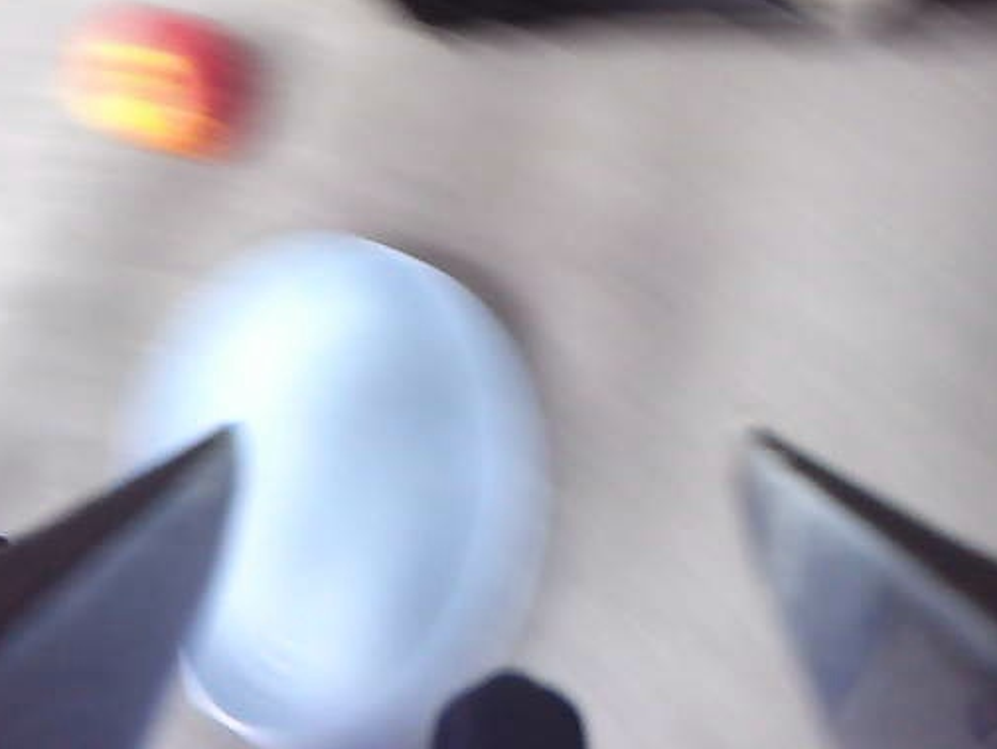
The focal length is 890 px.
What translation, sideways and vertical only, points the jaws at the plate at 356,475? left by 0.061 m, then down by 0.151 m
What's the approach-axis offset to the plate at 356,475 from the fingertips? 0.216 m
